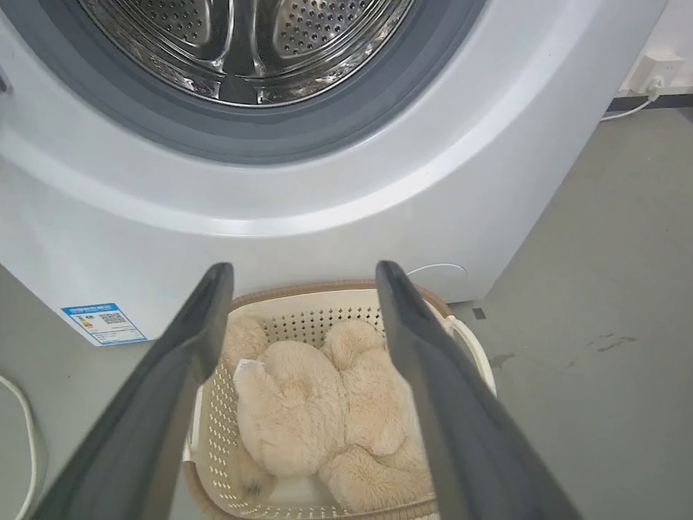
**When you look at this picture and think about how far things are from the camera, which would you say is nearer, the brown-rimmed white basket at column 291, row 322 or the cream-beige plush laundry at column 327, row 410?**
The cream-beige plush laundry is in front.

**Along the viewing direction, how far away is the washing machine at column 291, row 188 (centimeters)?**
Estimated at 35.4 centimeters.

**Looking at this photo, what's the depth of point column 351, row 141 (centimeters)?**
Looks like 32.6 centimeters.

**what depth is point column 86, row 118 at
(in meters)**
Maybe 0.261 meters.

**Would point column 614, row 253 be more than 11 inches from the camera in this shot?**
yes

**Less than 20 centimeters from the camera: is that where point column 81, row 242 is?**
no

